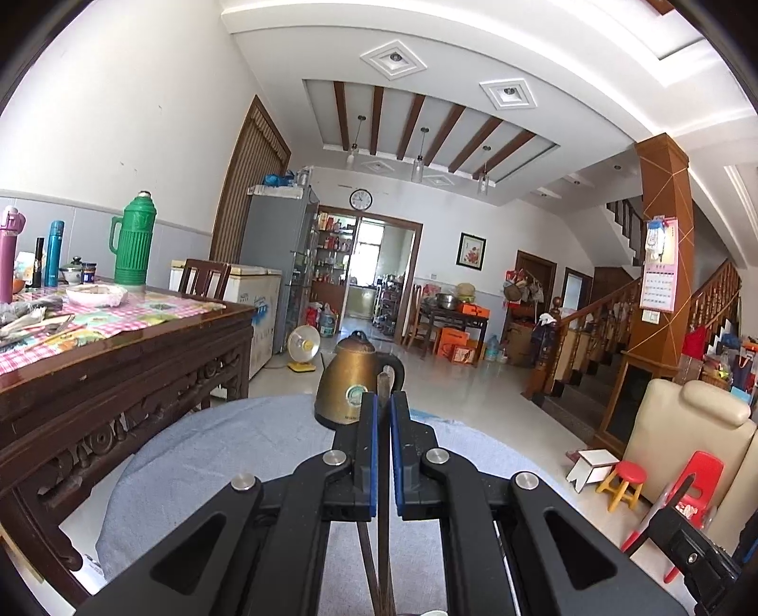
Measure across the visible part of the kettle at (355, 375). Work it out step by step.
Actual span ≈ 22.1 cm
Edges: (314, 406), (386, 353)
Apparent span = √((386 − 314)² + (406 − 353)²) = 89 px
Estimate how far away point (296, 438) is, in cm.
58.1
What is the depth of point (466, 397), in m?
2.82
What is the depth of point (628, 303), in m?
2.77
